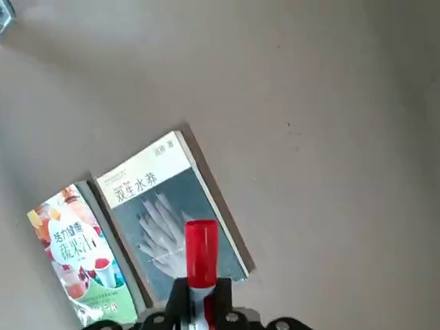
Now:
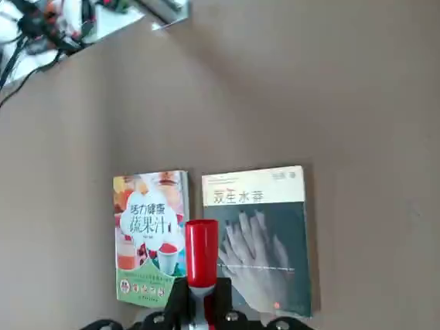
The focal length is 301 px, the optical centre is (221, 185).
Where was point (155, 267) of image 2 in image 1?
[100, 285]
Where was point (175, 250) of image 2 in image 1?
[107, 262]
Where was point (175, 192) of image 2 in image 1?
[81, 206]
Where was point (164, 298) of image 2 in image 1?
[120, 311]
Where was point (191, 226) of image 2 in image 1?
moved
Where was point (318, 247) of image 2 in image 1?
[227, 206]
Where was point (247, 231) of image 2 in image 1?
[157, 217]
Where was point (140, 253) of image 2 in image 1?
[82, 277]
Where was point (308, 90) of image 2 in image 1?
[150, 47]
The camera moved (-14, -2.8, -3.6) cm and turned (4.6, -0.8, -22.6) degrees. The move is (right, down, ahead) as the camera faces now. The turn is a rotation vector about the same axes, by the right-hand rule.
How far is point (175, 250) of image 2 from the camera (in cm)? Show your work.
In image 1: (107, 262)
Lens distortion: small
Without the rotation = (107, 262) rotated by (-4.6, 0.8, 22.6) degrees = (84, 237)
Parallax in x = 84 - 175 = -91 px
Pixels from centre = 84 - 221 = -137 px
Depth = (focal length · move right - pixels from centre · move ahead) / parallax = (301 · (-14) - (-137) · (-3.6)) / (-91) = (-4214 - 493.2) / (-91) = -4707.2 / (-91) = 51.7 cm
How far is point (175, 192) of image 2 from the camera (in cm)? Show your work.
In image 1: (81, 206)
Lens distortion: small
Without the rotation = (81, 206) rotated by (-4.6, 0.8, 22.6) degrees = (84, 175)
Parallax in x = 84 - 175 = -91 px
Pixels from centre = 84 - 221 = -137 px
Depth = (focal length · move right - pixels from centre · move ahead) / parallax = (301 · (-14) - (-137) · (-3.6)) / (-91) = (-4214 - 493.2) / (-91) = -4707.2 / (-91) = 51.7 cm
